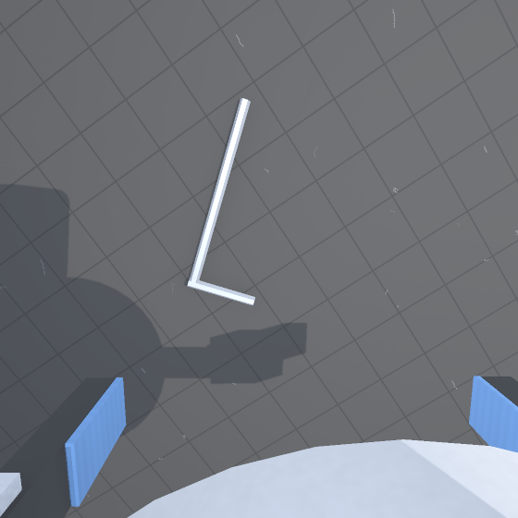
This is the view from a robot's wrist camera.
L/R offset to the hex key seen at (215, 211) from the tips? A rough figure will do.
Answer: left 28 mm
If the gripper were to line up with the spot at pixel (188, 15), would it shift left or right?
Answer: left
would 100 mm of forward travel leave the gripper short of the hex key seen at (215, 211)
Answer: no
The spot at pixel (194, 8): left or right of the hand?
Answer: left
In the gripper's own frame, what is the left/right and up/down move toward the spot at pixel (213, 161)? A rough figure will do.
Answer: left 29 mm; up 66 mm
In the wrist-mounted camera's picture, how far above or below the tool's aim does the hex key seen at (215, 211) appear? A rough figure will do.
Answer: up 45 mm
wrist camera: gripper needs up or down to point at the spot at pixel (194, 8)?
Answer: up
Teleop question: on the wrist feed, do I drive up or down to aim at the spot at pixel (188, 15)?
Answer: up
